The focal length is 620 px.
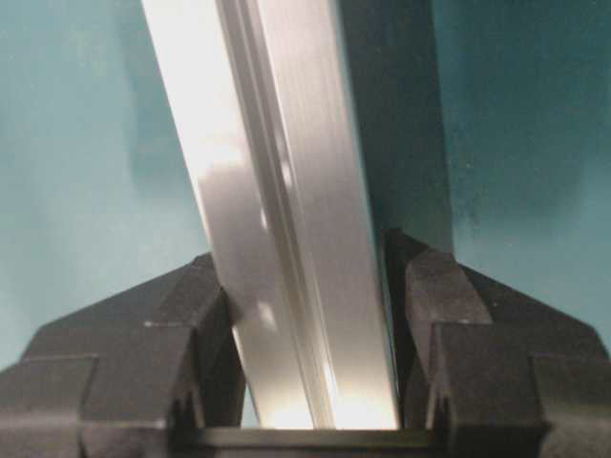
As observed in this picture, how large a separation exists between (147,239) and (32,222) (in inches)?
1.34

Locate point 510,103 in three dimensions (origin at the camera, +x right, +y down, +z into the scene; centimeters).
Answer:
(5.0, -3.2, 14.8)

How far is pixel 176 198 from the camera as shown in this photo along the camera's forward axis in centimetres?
16.9

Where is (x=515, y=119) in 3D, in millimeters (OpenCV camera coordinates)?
(52, -28, 150)

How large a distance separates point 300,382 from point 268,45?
0.064 m

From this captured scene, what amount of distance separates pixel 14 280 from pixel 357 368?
11.9 cm

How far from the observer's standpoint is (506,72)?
14.5 cm

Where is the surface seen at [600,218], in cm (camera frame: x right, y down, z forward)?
(7.6, -0.5, 15.8)

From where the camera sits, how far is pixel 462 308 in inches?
3.86

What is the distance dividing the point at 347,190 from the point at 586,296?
0.311 ft

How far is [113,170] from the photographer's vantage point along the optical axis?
0.555ft

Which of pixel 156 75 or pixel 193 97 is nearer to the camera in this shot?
pixel 193 97

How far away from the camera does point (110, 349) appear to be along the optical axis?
8.7cm

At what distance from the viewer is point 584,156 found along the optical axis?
0.151m

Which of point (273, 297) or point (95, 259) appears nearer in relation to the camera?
point (273, 297)

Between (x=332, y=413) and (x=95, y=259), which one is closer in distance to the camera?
(x=332, y=413)

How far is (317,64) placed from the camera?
0.101 meters

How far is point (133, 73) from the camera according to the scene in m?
0.157

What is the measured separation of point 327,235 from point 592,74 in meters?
0.080

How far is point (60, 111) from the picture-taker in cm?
16.3

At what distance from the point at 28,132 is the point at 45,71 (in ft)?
0.059
